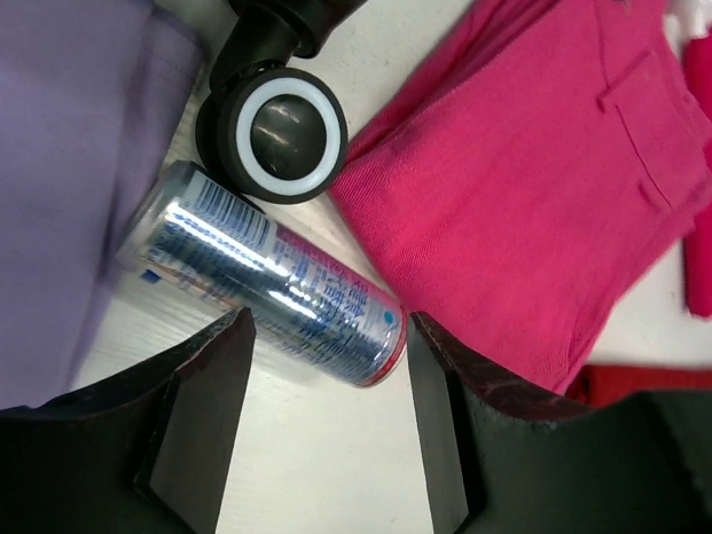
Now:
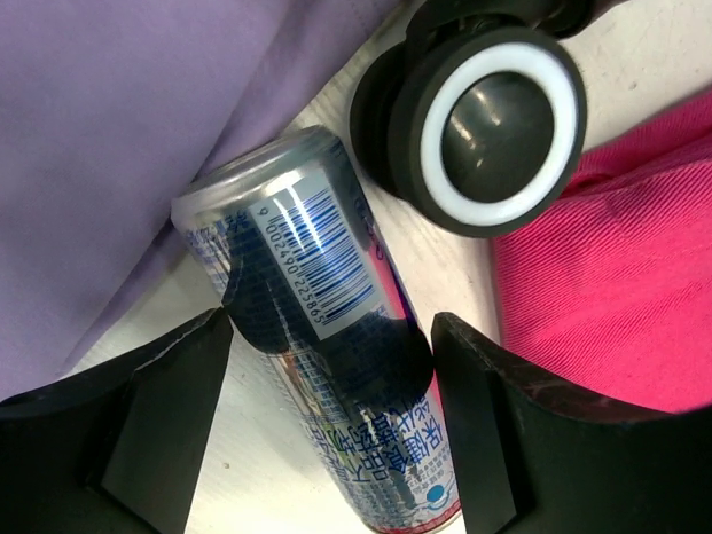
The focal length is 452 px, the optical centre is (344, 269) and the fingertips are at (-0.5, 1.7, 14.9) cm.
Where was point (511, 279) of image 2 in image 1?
[354, 220]
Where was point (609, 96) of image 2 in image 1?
[373, 74]
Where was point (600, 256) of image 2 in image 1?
[399, 183]
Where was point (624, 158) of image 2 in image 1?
[398, 113]
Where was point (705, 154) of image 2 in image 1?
[438, 96]
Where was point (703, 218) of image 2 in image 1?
[451, 137]
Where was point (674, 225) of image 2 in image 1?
[435, 148]
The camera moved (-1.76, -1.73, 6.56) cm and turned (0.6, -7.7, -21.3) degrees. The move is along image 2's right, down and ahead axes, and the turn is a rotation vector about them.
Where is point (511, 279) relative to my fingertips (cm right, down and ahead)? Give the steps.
Same point in image 1: (354, 220)
Lens distortion: small
With the camera's turn undone = (354, 220) rotated by (-0.6, 7.7, 21.3) degrees = (430, 242)
Disparity in x = 430 − 511 = -81 px
Pixels from centre = 430 − 344 = 86 px
Depth = (focal length × move right − pixels from centre × move ahead) / disparity = (452 × (-1.76) − 86 × 6.56) / (-81) = (-795.52 − 564.16) / (-81) = -1359.68 / (-81) = 16.8 cm
Right of the camera = (x − centre x) × depth / focal length = (511 − 344) × 16.8 / 452 = 6.2 cm
Down from the camera = (y − centre y) × depth / focal length = (279 − 269) × 16.8 / 452 = 0.4 cm
From the fingertips = (right, down, depth) − fingertips = (6.2, 0.4, 16.8) − (-0.5, 1.7, 14.9) = (6.7, -1.3, 1.9) cm
Is that point where the fingertips would close? no
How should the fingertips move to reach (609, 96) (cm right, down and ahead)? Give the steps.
Same point in image 1: (373, 74)
Lens distortion: small
With the camera's turn undone = (373, 74) rotated by (-0.6, 7.7, 21.3) degrees = (504, 110)
Disparity in x = 504 − 609 = -105 px
Pixels from centre = 504 − 344 = 160 px
Depth = (focal length × move right − pixels from centre × move ahead) / disparity = (452 × (-1.76) − 160 × 6.56) / (-105) = (-795.52 − 1049.6) / (-105) = -1845.12 / (-105) = 17.6 cm
Right of the camera ≈ 10.5 cm
Down from the camera ≈ -6.8 cm
From the fingertips = (right, down, depth) − fingertips = (10.5, -6.8, 17.6) − (-0.5, 1.7, 14.9) = (11.0, -8.5, 2.7) cm
Is that point where the fingertips would close? no
